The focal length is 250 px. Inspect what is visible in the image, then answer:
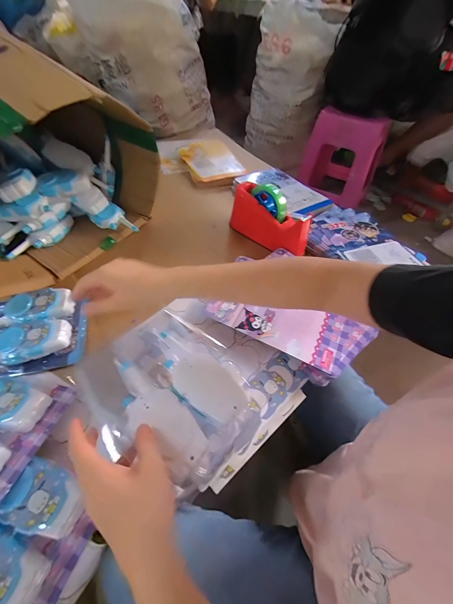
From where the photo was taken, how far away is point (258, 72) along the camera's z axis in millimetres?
1275

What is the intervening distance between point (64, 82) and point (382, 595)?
0.683 metres

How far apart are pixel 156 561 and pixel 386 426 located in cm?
21.3

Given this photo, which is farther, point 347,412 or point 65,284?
point 65,284

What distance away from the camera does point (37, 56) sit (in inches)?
16.33

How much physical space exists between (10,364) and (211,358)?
0.330 m

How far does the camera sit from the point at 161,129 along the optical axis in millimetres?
981

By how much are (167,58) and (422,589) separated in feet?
4.010

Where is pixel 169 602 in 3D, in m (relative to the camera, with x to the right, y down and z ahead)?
(-0.041, 0.216, 0.181)

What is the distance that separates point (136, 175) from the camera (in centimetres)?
61.8

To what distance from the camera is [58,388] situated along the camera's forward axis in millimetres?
381

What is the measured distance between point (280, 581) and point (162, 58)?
128.1 cm

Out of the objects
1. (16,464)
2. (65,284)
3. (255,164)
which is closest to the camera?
(16,464)

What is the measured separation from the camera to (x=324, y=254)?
57.0 cm

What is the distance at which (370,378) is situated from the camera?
68.1 centimetres

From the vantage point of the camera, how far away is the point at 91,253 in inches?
22.31

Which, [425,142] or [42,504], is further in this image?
[425,142]

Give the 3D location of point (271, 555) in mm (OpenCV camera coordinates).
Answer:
(58, 330, 327)

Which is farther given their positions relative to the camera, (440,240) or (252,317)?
(440,240)

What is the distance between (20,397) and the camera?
1.131 ft

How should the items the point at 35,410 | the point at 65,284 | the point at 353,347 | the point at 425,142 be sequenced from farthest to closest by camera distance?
1. the point at 425,142
2. the point at 65,284
3. the point at 353,347
4. the point at 35,410

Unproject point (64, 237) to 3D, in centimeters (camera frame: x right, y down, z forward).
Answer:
(-38.7, -15.5, 59.9)

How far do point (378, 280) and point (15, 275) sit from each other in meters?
0.605
